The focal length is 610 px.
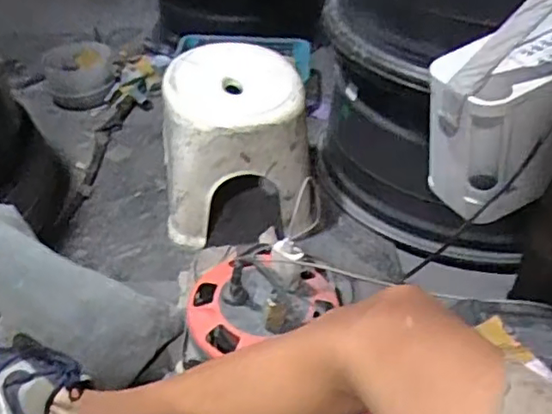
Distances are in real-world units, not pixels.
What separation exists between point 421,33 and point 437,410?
1.743ft

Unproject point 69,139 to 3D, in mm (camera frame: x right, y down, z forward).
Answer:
(-392, -129, 1142)

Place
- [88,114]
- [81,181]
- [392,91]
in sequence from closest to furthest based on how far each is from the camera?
1. [392,91]
2. [81,181]
3. [88,114]

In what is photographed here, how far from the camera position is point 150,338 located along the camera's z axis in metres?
0.771

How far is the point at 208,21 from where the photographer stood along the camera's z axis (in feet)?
4.162

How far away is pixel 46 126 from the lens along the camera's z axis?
1.124m

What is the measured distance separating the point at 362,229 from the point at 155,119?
1.536 ft

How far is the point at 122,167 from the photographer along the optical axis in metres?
1.122

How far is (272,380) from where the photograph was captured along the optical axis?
54.4 centimetres

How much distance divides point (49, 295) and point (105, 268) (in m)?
0.253

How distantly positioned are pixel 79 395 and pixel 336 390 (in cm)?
31.1

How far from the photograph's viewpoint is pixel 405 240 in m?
1.022

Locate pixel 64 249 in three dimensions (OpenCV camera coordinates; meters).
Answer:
(-0.337, 0.067, 0.951)

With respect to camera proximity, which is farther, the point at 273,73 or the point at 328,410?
the point at 273,73

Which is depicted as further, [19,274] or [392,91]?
[392,91]

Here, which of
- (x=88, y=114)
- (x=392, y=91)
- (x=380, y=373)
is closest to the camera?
(x=380, y=373)

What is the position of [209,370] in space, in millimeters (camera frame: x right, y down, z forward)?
(-67, 165, 603)

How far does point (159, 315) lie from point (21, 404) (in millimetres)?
197

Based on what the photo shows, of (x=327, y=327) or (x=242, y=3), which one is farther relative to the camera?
(x=242, y=3)

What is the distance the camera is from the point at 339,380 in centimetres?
53.1

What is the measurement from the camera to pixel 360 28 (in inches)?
34.90

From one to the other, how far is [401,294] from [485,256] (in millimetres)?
508

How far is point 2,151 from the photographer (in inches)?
36.78
